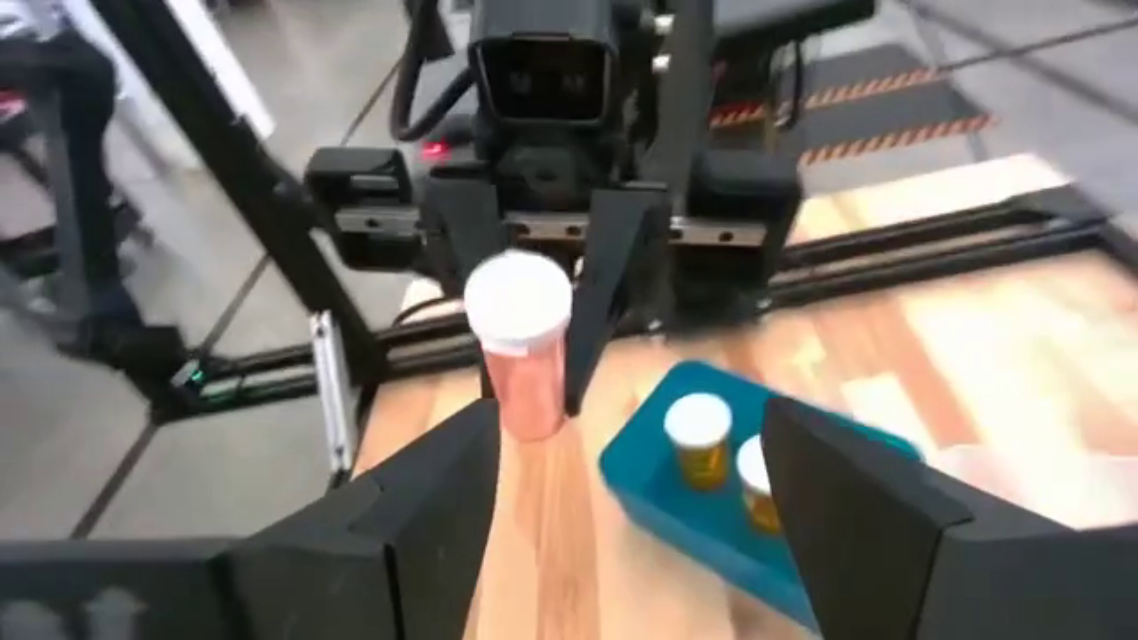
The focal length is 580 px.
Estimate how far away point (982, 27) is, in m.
2.96
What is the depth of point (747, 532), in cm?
41.2
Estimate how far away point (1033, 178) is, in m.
0.66
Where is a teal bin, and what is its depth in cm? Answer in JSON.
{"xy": [697, 518], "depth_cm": 42.2}
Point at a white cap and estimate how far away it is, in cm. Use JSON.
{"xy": [697, 418], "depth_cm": 42.8}
